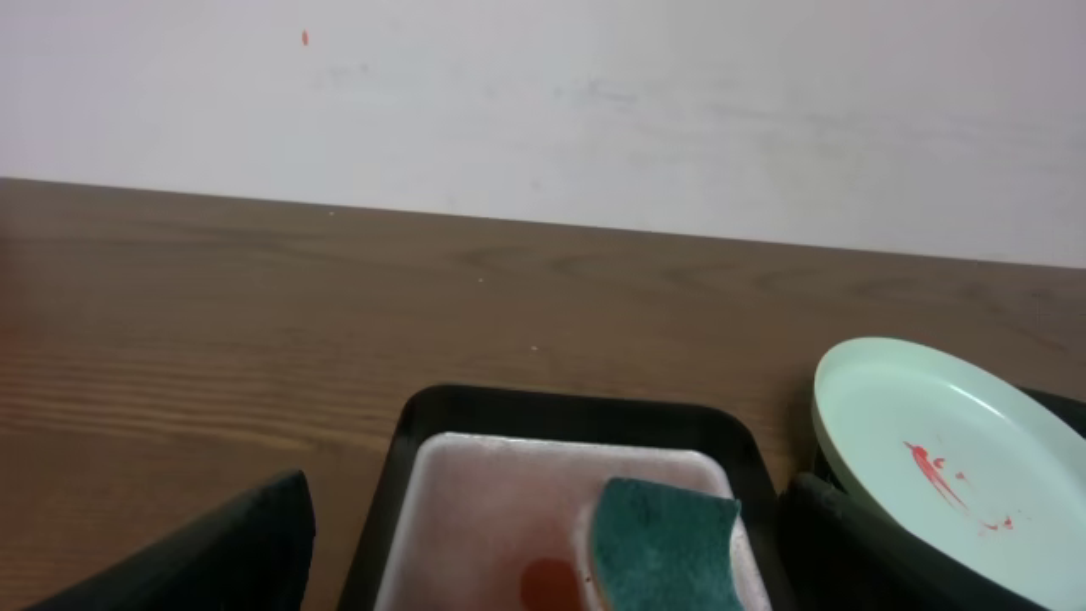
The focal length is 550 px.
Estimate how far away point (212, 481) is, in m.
0.281
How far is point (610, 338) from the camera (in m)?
0.429
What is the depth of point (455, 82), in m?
0.520
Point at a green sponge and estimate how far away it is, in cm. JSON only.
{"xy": [662, 525], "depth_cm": 25.2}
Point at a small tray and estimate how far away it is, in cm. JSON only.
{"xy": [469, 409], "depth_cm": 32.1}
